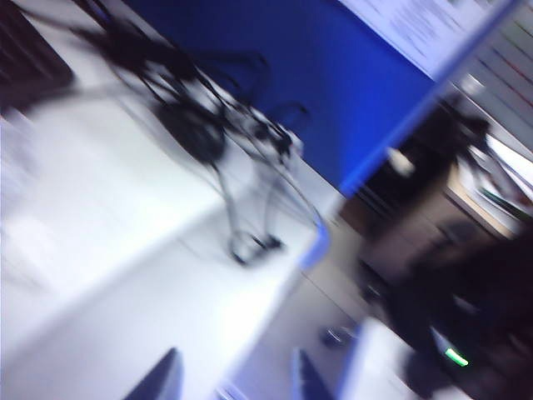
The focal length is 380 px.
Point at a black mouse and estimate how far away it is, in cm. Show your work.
Pixel: (198, 131)
Edge pixels: (171, 103), (223, 154)
Span in the image = sqrt((223 - 171)**2 + (154 - 103)**2) = 73 px
Real span ~ 9.4 cm
Depth = focal length * real span / span in the image = 380 * 9.4 / 73 = 48.9 cm
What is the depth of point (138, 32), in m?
0.585
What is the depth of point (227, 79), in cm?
71.2
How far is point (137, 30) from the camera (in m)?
0.592
